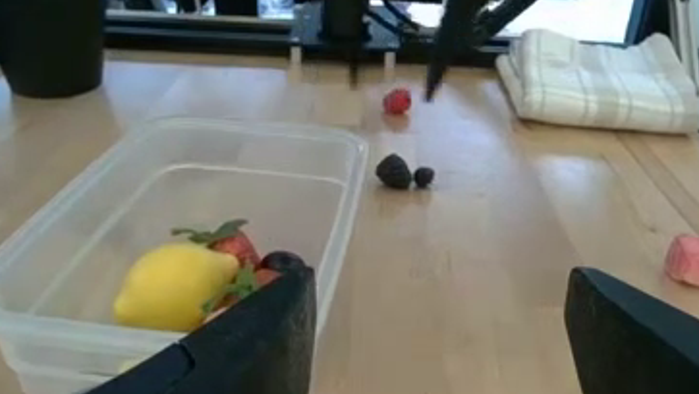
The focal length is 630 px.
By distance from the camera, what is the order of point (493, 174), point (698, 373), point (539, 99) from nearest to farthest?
1. point (698, 373)
2. point (493, 174)
3. point (539, 99)

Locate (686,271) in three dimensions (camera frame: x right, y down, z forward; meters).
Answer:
(0.198, 0.044, 0.356)

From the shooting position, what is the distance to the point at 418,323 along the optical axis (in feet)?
1.076

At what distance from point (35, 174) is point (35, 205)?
0.046 meters

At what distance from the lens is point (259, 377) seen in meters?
0.077

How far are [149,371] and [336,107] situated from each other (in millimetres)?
528

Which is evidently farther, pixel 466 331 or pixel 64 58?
pixel 64 58

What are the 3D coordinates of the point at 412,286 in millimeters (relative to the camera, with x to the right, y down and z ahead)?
(36, 51, 354)

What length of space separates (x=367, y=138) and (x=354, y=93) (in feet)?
0.353

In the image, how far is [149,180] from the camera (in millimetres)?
341

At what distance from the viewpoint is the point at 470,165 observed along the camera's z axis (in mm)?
492

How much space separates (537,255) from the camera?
0.385m

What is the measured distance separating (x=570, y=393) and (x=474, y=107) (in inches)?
14.40

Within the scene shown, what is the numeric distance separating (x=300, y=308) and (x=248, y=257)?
24.7 centimetres

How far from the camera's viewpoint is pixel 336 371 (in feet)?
0.970

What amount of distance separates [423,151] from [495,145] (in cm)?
6.6

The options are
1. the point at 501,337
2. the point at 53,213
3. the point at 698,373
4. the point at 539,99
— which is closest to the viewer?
the point at 698,373

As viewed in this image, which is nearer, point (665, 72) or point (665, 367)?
point (665, 367)

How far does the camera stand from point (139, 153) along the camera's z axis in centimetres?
32.9

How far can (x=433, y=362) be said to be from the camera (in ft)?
0.992

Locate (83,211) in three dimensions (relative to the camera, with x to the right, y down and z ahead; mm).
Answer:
(-116, 6, 280)

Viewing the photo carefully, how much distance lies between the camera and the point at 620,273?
1.218 feet
